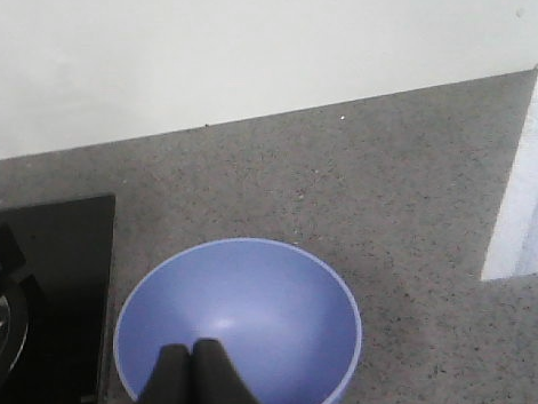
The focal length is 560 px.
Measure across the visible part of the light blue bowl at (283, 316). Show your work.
Real size: about 14.9 cm
Edges: (128, 299), (358, 359)
Size in the image = sqrt((358 - 128)^2 + (359 - 299)^2) = 238 px
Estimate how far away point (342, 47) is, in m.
0.594
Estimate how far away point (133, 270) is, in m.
0.489
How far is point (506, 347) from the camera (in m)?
0.380
